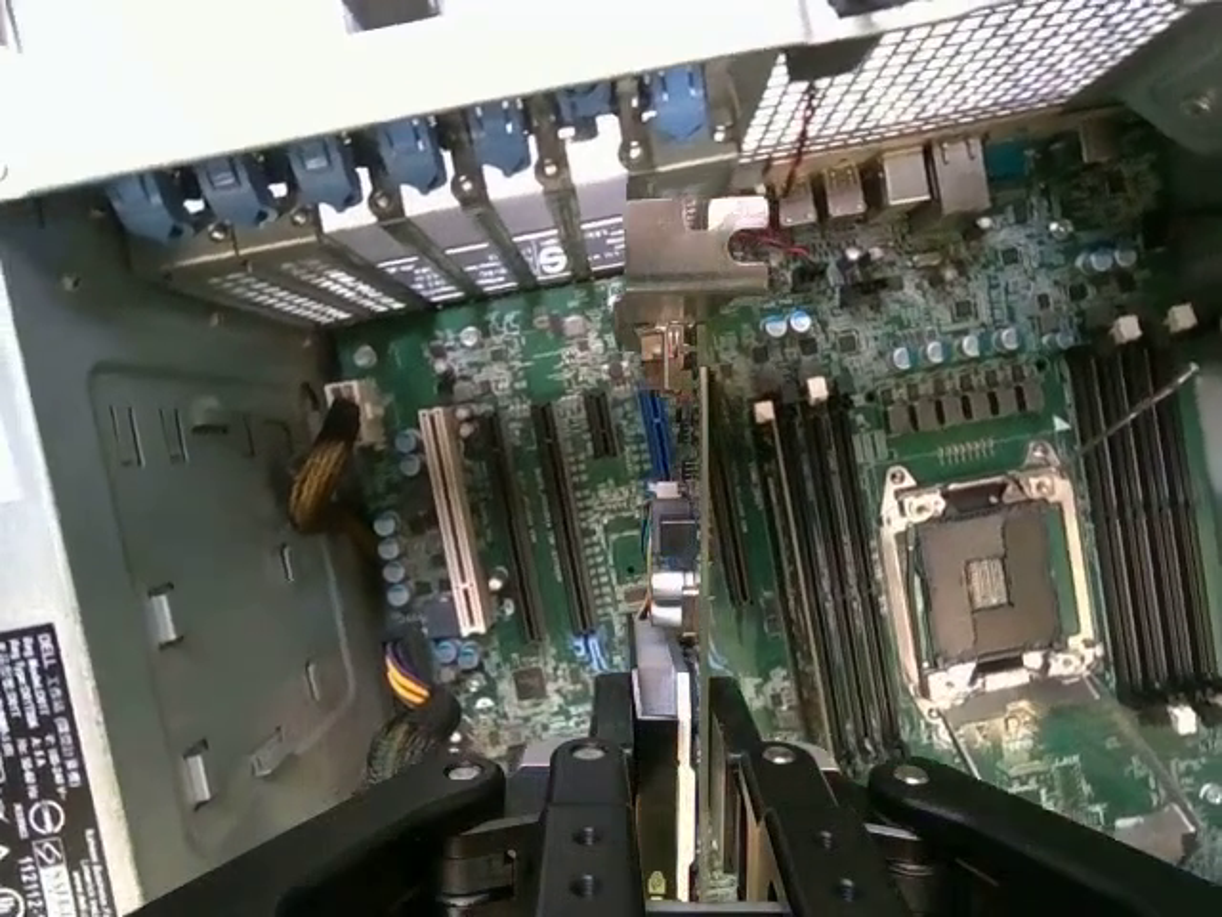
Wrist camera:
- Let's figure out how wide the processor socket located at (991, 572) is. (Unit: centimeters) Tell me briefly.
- The processor socket located at (991, 572) is roughly 7.7 centimeters across.
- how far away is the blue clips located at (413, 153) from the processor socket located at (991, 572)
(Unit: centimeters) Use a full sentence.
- The processor socket located at (991, 572) and the blue clips located at (413, 153) are 25.2 centimeters apart.
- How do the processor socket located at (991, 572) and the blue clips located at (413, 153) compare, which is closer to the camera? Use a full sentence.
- Of the processor socket located at (991, 572) and the blue clips located at (413, 153), the shallower in depth is the blue clips.
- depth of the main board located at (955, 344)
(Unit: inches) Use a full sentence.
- The main board located at (955, 344) has a depth from the camera of 11.2 inches.
